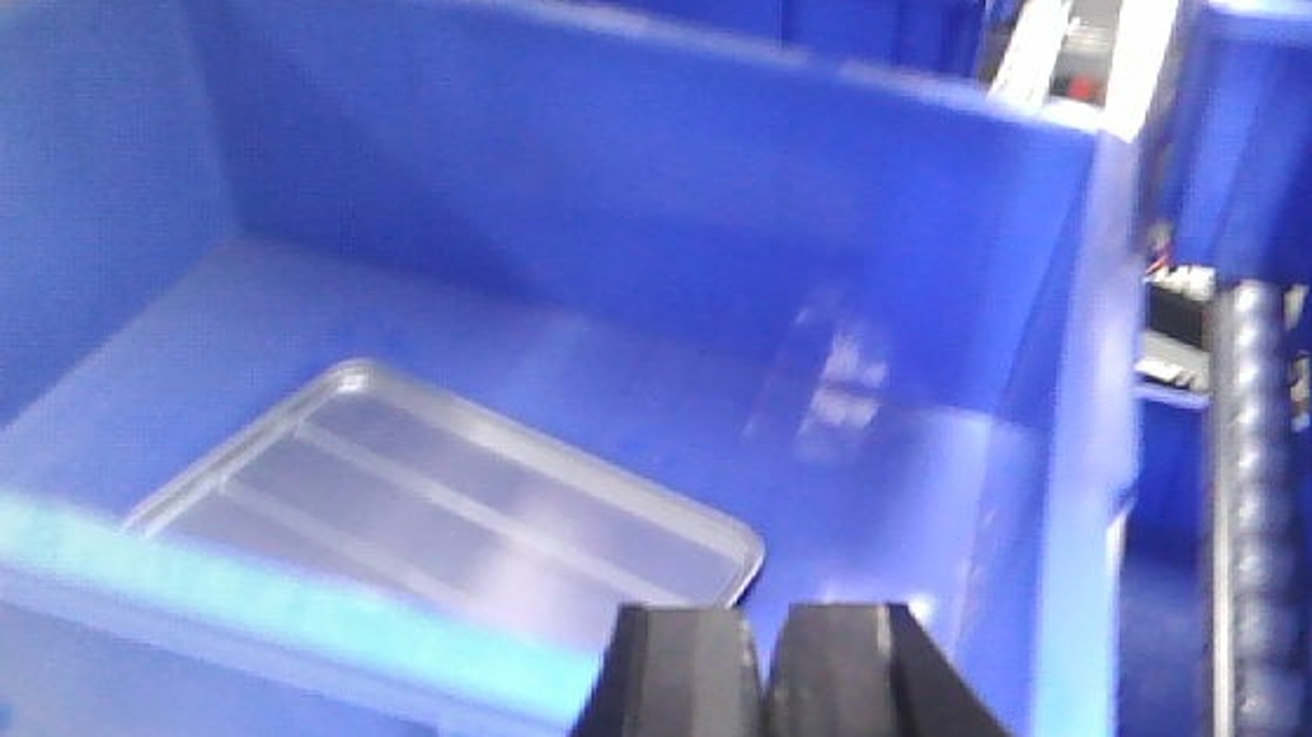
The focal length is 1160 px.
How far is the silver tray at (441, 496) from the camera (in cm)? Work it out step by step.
Real size ≈ 23.9 cm
Edges: (228, 440), (754, 579)
Size in pixels = √((754 - 228)² + (579 - 440)²) = 544 px
Depth = focal length × real size / size in pixels = 1160 × 23.9 / 544 = 51.0 cm
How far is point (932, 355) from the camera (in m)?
0.559
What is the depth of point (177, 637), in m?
0.277
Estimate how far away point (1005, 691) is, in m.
0.320
